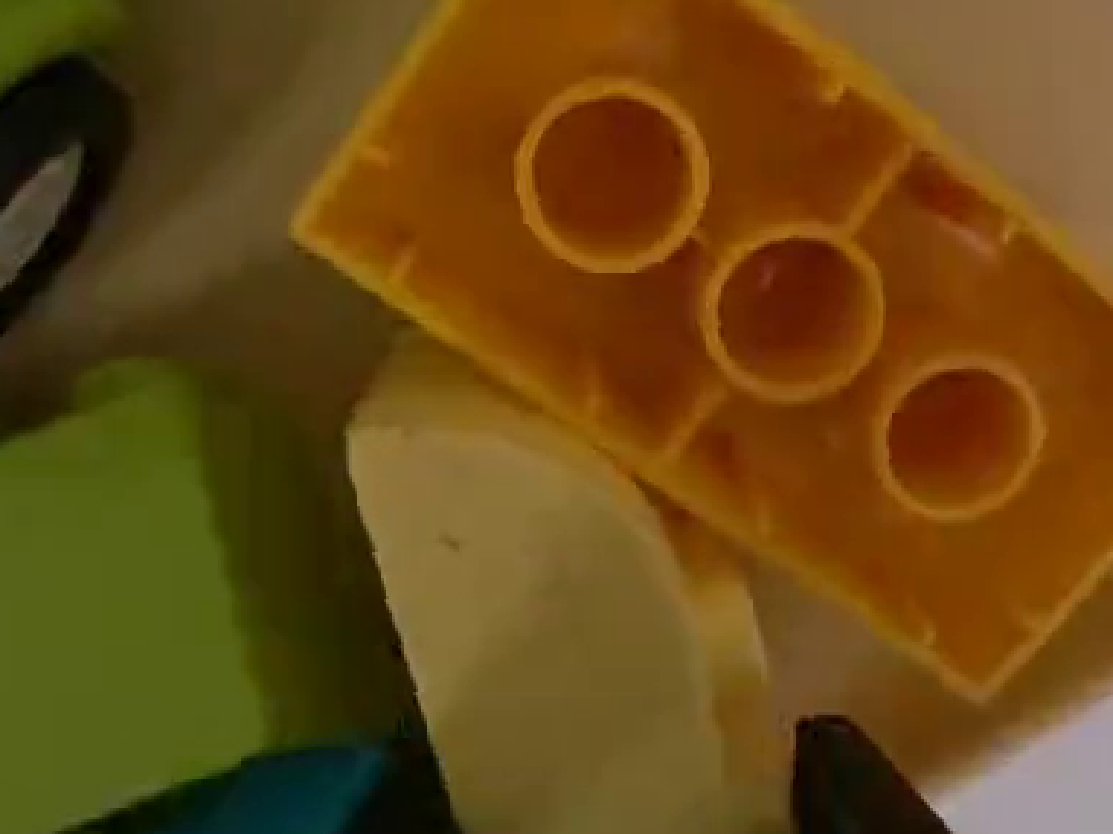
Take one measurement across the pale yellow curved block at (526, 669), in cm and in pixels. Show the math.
Physical size ≈ 2.0 cm
Edges: (423, 702), (690, 619)
Apparent size = √((690 − 423)² + (702 − 619)²) = 280 px
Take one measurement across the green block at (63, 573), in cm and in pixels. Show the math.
Physical size ≈ 2.8 cm
Edges: (18, 441), (141, 801)
Apparent size = √((141 − 18)² + (801 − 441)²) = 380 px
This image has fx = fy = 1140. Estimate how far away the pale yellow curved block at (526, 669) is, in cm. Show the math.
Depth = focal length × physical size ÷ apparent size = 1140 × 2.0 ÷ 280 = 8.1 cm
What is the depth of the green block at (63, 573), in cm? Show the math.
Depth = focal length × physical size ÷ apparent size = 1140 × 2.8 ÷ 380 = 8.4 cm
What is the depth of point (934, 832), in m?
0.073
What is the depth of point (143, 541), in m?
0.084
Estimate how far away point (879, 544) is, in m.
0.089
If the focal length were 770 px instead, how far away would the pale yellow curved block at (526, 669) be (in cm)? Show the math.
Depth = focal length × physical size ÷ apparent size = 770 × 2.0 ÷ 280 = 5.5 cm
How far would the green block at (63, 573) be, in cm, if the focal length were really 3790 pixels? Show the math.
Depth = focal length × physical size ÷ apparent size = 3790 × 2.8 ÷ 380 = 27.9 cm
